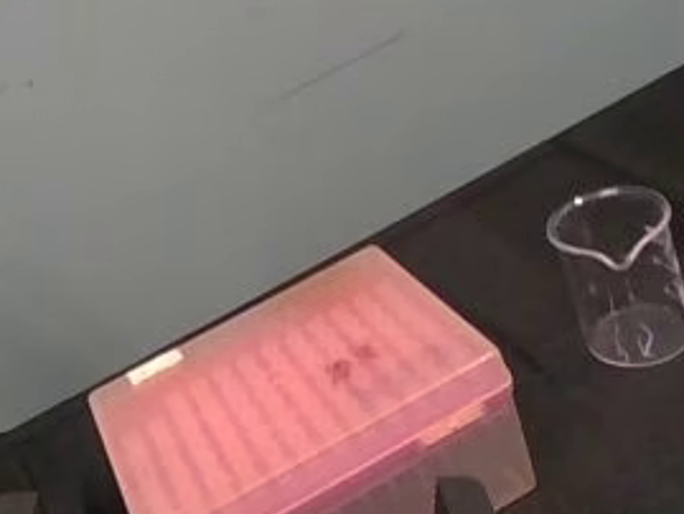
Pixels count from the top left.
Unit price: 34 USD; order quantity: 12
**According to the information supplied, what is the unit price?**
34 USD

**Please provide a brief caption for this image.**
Laboratory items on a dark countertop

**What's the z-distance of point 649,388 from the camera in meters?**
0.340 m

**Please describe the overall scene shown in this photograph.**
A box with a translucent pink lid and a clear lower part rests on a dark surface, with rows visible through the lid. To its right stands a clear beaker with a pouring lip. A plain grey-green surface fills the background.

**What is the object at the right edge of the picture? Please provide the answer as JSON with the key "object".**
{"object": "clear beaker"}

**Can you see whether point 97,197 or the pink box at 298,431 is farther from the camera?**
Point 97,197

